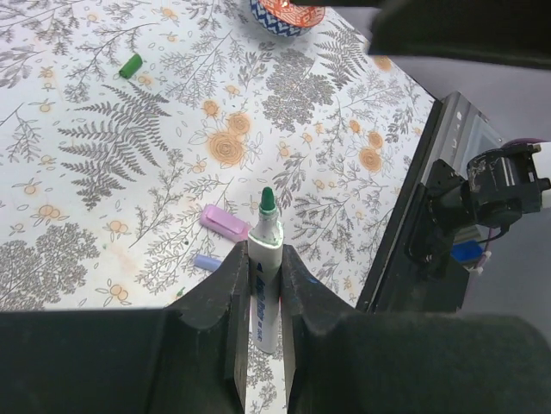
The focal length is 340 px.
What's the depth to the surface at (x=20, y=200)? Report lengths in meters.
0.298 meters

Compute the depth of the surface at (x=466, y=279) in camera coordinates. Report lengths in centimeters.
49.2 centimeters

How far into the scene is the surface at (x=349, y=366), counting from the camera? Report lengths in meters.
0.036 meters

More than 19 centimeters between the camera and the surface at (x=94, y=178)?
yes

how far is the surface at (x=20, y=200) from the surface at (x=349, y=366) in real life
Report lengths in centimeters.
35.0 centimeters

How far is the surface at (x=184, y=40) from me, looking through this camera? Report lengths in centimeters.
43.1 centimeters

